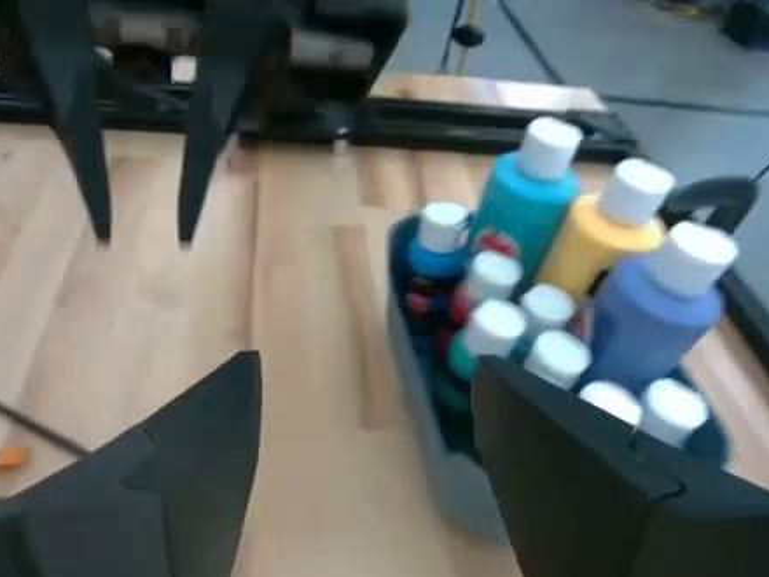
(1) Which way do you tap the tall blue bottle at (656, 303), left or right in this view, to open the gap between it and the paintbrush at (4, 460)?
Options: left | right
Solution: right
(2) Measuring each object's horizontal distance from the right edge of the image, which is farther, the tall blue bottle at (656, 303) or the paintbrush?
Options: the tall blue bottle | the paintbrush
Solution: the paintbrush
